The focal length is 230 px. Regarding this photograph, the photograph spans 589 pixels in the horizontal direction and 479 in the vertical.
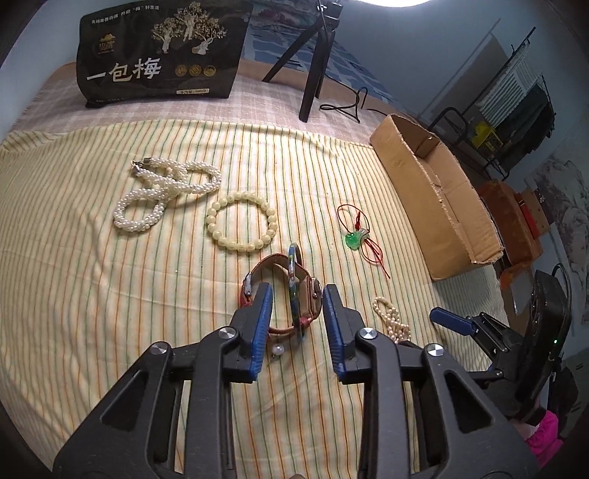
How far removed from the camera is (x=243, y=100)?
0.288m

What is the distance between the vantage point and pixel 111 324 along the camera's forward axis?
11.0cm

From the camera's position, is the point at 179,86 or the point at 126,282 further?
the point at 179,86

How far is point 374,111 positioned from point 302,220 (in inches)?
15.65

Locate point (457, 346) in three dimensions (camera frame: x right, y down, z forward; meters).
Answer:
(0.211, 0.148, 0.212)

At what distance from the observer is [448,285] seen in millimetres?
256

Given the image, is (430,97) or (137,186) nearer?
(137,186)

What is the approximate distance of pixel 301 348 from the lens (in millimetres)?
157

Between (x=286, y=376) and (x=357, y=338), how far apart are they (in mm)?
97

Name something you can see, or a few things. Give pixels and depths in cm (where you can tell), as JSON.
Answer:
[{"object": "thin bangle", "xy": [295, 291]}, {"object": "small pearl earring", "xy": [279, 349], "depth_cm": 14.5}, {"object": "thick pearl necklace", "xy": [166, 195]}, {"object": "striped cloth", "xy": [110, 313], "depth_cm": 11.4}, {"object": "brown-strap watch", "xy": [311, 299], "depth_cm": 15.9}, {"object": "cream bead bracelet", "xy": [241, 223]}]

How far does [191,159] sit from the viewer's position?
202mm

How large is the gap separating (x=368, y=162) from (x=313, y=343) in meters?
0.260

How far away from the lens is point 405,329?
0.197 metres

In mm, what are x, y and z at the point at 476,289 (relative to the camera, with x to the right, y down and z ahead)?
(307, 95, 284)

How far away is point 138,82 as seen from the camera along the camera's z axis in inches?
7.65

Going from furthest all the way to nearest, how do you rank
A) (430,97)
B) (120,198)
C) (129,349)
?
(430,97) > (120,198) > (129,349)

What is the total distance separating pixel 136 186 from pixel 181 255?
83mm

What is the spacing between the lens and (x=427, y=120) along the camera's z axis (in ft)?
5.987
